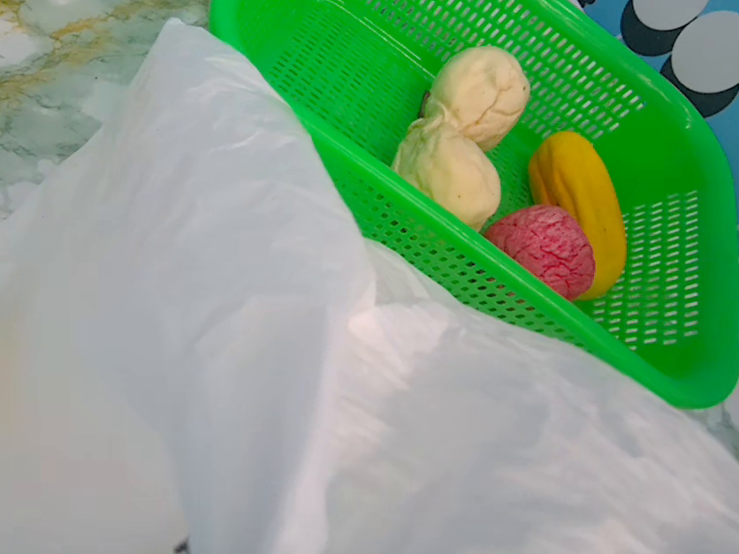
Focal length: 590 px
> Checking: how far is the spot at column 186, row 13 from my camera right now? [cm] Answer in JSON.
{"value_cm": 42.2}
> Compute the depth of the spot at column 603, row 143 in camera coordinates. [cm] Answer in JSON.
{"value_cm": 56.8}
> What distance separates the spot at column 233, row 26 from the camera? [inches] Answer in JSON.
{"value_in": 12.3}
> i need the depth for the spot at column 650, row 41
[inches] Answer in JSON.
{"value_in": 30.3}
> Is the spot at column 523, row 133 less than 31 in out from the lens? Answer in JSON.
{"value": true}
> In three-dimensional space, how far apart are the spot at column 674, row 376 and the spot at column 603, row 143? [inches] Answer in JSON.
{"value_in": 8.6}
